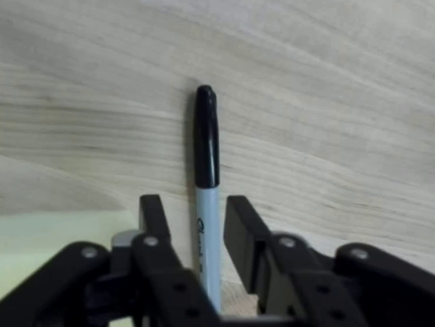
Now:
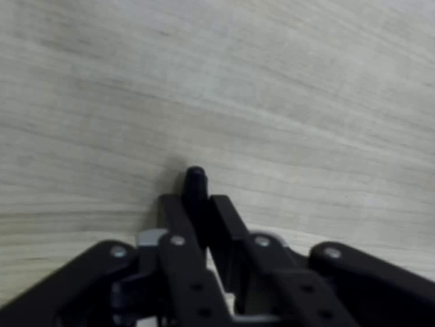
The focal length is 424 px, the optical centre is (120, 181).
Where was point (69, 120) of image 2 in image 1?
[128, 37]
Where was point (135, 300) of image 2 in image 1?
on the gripper
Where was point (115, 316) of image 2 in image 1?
on the gripper
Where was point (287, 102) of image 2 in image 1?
[310, 39]
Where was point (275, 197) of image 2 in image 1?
[291, 122]
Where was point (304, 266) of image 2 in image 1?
on the gripper
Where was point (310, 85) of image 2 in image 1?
[332, 26]
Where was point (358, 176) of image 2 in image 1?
[368, 112]
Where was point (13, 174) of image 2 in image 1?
[82, 76]
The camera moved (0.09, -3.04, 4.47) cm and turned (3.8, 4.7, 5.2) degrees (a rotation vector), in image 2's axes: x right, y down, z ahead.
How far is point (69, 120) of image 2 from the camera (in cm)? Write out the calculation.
Same point in image 1: (128, 37)
Lens distortion: small
Without the rotation = (128, 37) rotated by (-3.8, -4.7, -5.2) degrees = (82, 69)
Shift in y = 69 − 120 = -51 px
Pixels from centre = 69 − 181 = -112 px
Depth = (focal length × move down − pixels from centre × move ahead) ÷ shift = (424 × (-3.04) − (-112) × 4.47) ÷ (-51) = (-1288.96 − (-500.64)) ÷ (-51) = -788.32 ÷ (-51) = 15.5 cm
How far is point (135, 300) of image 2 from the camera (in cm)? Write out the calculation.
Same point in image 1: it moves with the camera, so can't triangulate
Depth by eye ≈ 12.1 cm
